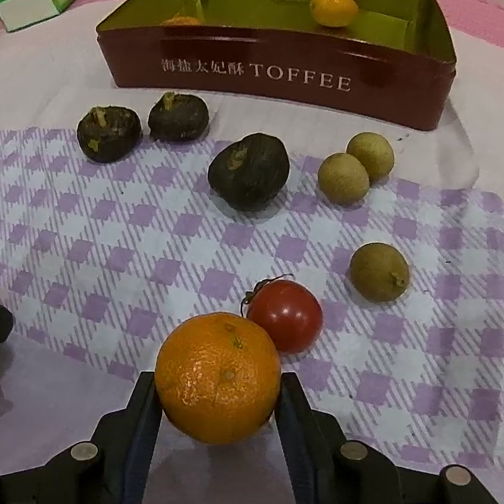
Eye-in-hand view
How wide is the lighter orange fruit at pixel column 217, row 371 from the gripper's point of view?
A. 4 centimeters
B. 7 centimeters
A. 4 centimeters
